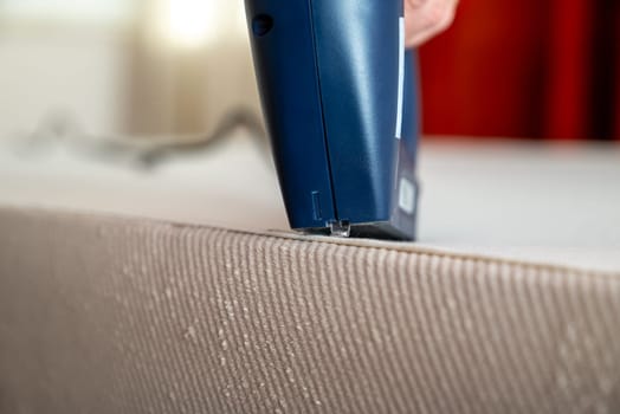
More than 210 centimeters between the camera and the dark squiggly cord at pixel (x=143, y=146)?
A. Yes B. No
B. No
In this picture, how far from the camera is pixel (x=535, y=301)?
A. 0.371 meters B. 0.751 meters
A. 0.371 meters
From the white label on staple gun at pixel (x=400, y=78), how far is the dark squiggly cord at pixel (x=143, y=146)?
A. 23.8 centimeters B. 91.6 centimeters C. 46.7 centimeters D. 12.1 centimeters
C. 46.7 centimeters
